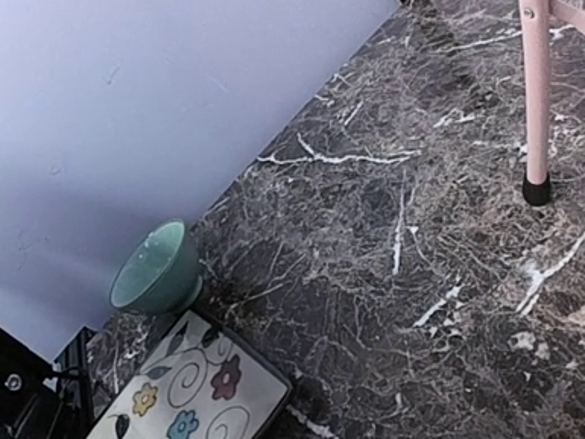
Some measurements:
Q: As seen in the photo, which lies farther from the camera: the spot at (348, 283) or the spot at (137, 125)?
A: The spot at (137, 125).
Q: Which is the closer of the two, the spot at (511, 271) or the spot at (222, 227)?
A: The spot at (511, 271).
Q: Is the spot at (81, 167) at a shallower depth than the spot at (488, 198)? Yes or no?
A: No.
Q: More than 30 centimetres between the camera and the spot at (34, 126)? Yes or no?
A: Yes.
